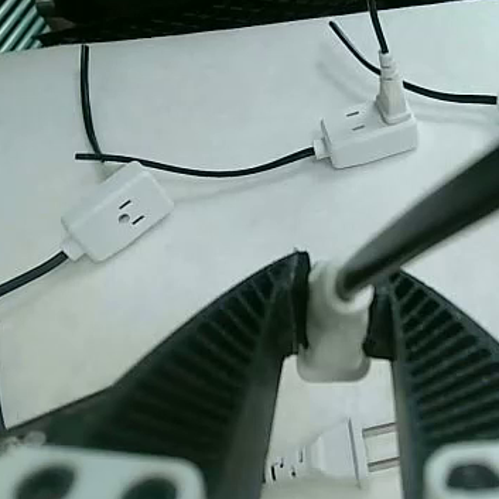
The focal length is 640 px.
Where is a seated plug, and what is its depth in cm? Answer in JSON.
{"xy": [390, 101], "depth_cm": 30.9}
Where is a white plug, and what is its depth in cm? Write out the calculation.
Position in the image: (331, 330)
Opposite edges: (307, 321), (368, 324)
Size in the image = √((368 − 307)² + (324 − 321)²) = 61 px
Actual size ≈ 1.2 cm
Distance = focal length × actual size ÷ size in the image = 640 × 1.2 ÷ 61 = 12.6 cm
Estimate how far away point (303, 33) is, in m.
0.408
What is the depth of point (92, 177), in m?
0.368
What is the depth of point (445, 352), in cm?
10.1
